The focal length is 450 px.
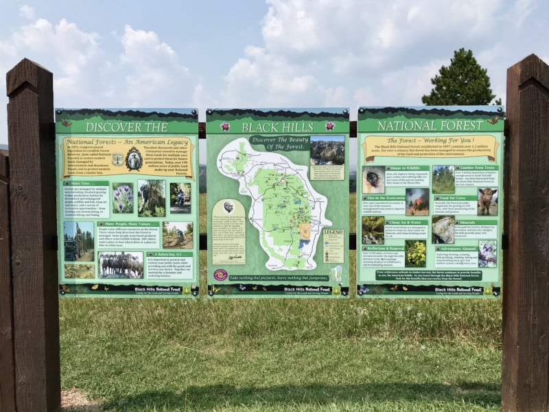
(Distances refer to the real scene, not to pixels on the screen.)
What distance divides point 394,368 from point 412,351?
1.84ft

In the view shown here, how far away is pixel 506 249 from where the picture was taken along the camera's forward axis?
3350mm

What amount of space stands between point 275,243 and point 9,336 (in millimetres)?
2016

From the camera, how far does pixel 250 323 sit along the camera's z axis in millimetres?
5375

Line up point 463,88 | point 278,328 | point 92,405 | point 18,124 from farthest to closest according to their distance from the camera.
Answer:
point 463,88 → point 278,328 → point 92,405 → point 18,124

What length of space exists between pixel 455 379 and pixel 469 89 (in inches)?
1327

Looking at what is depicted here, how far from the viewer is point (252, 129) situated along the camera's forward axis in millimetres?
3506

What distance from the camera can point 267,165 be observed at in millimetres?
3531

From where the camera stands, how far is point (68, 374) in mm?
4414

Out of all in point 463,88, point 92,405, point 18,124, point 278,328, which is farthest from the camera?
point 463,88

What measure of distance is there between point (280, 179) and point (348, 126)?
67cm

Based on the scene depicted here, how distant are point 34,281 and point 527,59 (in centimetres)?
380

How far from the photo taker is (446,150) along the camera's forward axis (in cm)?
348

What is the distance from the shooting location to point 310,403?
3.62 metres

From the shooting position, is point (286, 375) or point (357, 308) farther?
point (357, 308)

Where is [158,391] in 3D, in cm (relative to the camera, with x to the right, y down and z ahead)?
(-105, 167, 404)

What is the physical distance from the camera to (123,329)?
18.0ft

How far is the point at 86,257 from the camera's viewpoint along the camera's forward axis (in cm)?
351

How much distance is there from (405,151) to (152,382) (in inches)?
123

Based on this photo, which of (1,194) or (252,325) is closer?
(1,194)

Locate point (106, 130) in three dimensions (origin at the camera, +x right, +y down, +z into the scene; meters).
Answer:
(-1.30, -0.59, 3.49)

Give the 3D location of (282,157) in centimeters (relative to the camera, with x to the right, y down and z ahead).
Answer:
(6, -38, 352)
